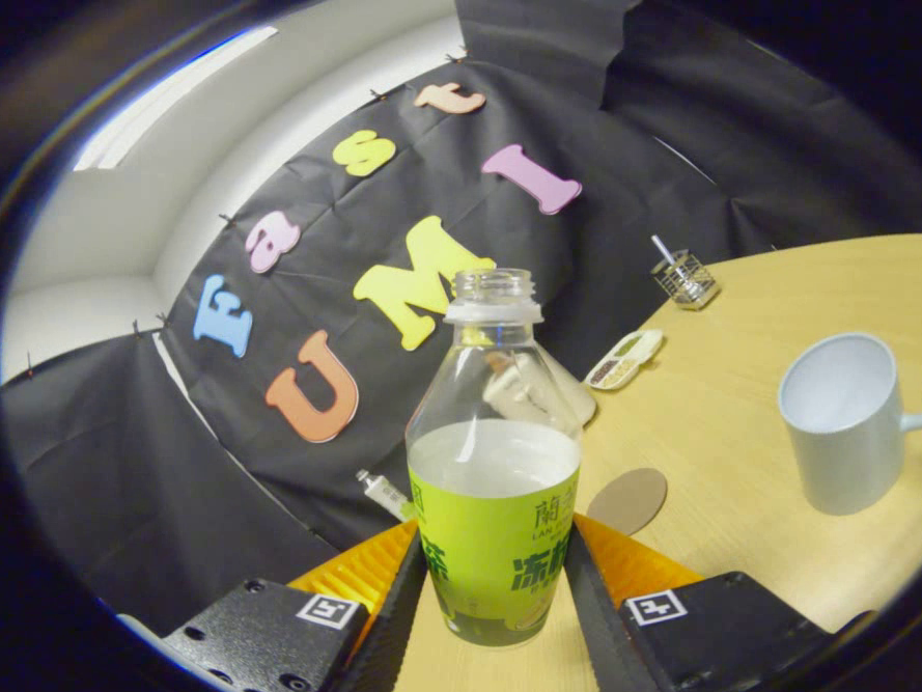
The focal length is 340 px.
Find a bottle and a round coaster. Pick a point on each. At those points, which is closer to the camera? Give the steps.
Bottle: pixel (492, 454), depth ≈ 9.0 cm
Round coaster: pixel (630, 499), depth ≈ 29.1 cm
Depths: 9.0 < 29.1
Closer to the camera: bottle
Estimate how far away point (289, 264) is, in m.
0.787
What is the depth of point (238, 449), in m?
0.816
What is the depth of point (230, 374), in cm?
83.5
